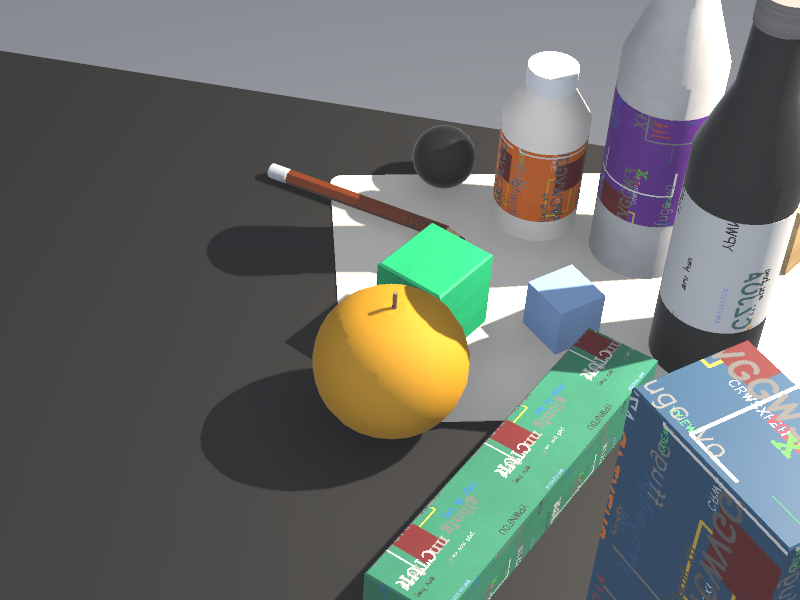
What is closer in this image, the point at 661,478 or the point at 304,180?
the point at 661,478

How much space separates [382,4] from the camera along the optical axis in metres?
2.703

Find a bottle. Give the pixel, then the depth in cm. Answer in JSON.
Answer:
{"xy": [542, 151], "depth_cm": 86.5}

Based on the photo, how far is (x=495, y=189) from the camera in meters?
0.910

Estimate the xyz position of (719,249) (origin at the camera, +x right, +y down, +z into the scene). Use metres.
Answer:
(0.164, -0.026, 0.761)

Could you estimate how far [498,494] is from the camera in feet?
2.330

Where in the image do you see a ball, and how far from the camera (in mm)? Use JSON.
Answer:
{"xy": [444, 156], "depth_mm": 916}

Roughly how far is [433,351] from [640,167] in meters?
0.184

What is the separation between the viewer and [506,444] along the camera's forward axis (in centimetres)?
73.5

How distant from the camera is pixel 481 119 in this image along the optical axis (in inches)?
96.43

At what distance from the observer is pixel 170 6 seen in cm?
266.3

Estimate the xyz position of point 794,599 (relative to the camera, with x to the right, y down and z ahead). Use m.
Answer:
(0.149, 0.113, 0.561)

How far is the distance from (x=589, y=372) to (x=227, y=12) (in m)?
2.003

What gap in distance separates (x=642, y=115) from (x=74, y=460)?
356 millimetres

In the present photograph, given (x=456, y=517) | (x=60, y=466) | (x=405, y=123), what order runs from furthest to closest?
1. (x=405, y=123)
2. (x=60, y=466)
3. (x=456, y=517)

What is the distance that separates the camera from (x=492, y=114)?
96.91 inches

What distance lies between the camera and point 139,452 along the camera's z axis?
30.23 inches

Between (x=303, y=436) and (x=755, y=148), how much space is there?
273 millimetres

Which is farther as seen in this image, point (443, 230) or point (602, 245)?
point (602, 245)
